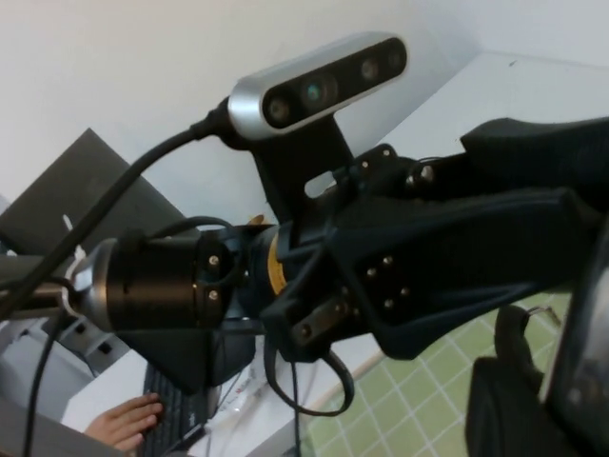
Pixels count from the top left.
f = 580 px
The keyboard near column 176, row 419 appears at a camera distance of 86 centimetres.
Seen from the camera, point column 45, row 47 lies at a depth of 104 centimetres.
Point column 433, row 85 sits 119 centimetres from the camera.
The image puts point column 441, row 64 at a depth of 117 centimetres.
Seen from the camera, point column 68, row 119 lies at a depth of 110 centimetres.
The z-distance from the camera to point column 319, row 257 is 21 centimetres.
